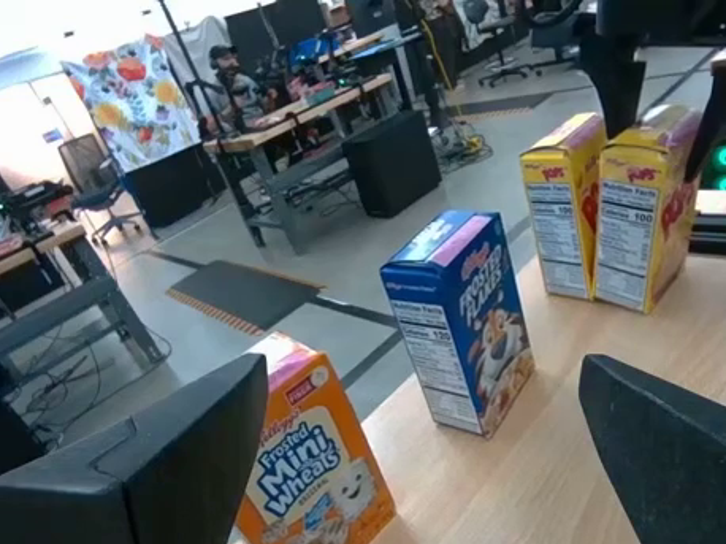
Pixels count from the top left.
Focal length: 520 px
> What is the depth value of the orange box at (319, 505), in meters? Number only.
0.248
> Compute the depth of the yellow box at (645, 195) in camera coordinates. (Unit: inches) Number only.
12.6
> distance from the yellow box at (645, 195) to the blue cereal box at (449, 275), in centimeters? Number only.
15.0
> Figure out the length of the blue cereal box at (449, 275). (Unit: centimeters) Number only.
13.3
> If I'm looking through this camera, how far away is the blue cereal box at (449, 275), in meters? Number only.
0.266
